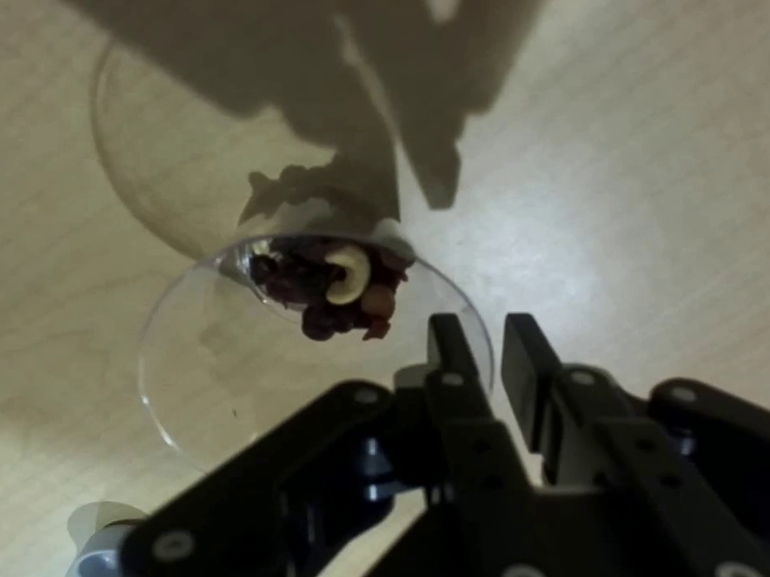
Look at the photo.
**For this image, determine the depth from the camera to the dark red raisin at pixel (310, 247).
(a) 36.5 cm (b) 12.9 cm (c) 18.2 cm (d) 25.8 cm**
(c)

